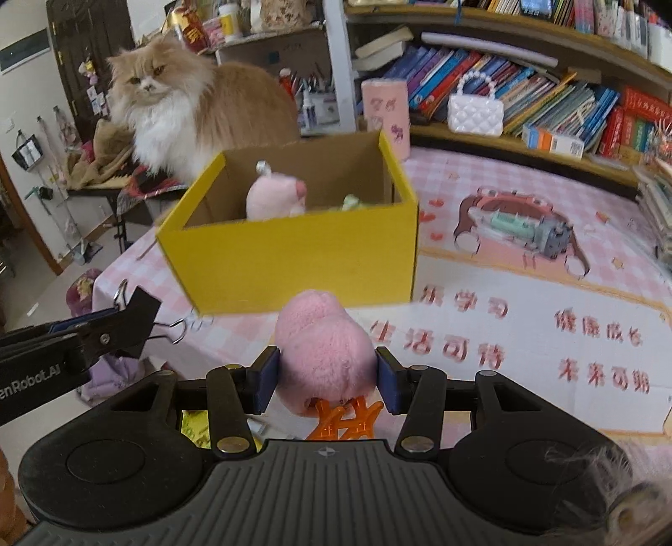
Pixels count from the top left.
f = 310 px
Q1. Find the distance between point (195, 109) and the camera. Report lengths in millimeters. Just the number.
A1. 405

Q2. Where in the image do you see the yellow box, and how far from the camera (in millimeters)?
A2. (294, 248), 271 millimetres

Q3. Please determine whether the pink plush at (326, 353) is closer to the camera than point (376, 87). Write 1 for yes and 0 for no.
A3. 1

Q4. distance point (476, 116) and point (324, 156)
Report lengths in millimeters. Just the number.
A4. 383

